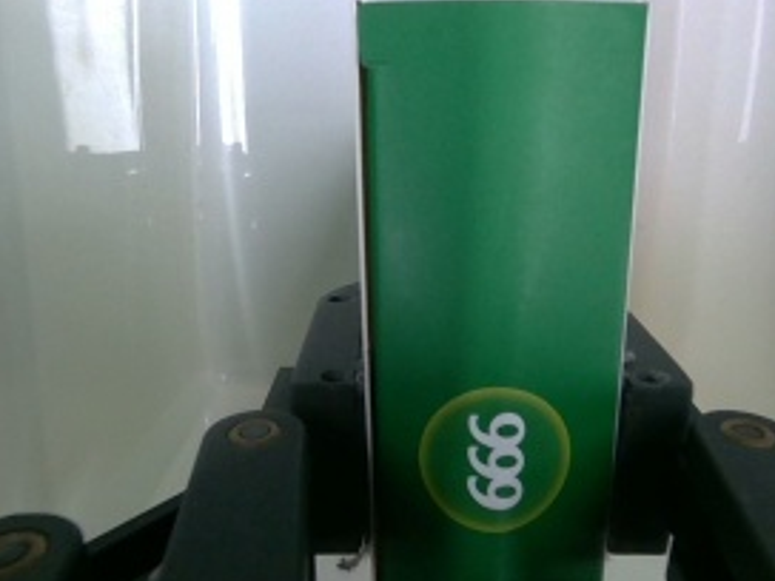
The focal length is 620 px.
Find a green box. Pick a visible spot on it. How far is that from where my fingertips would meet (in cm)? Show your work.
Where the fingertips would meet: at (463, 337), depth ≈ 11.2 cm
Green box: at (502, 81), depth ≈ 6.2 cm
Ahead = object depth - fingertip depth = 6.2 - 11.2 = -5.0 cm
Right of the fingertips ≈ 0.0 cm
Down from the fingertips ≈ -2.9 cm
Distance = √(ahead² + right² + down²) = √((-5.0)² + 0.0² + (-2.9)²) = 5.8 cm
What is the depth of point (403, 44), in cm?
6.1
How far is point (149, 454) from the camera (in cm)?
21.9
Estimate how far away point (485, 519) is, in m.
0.07
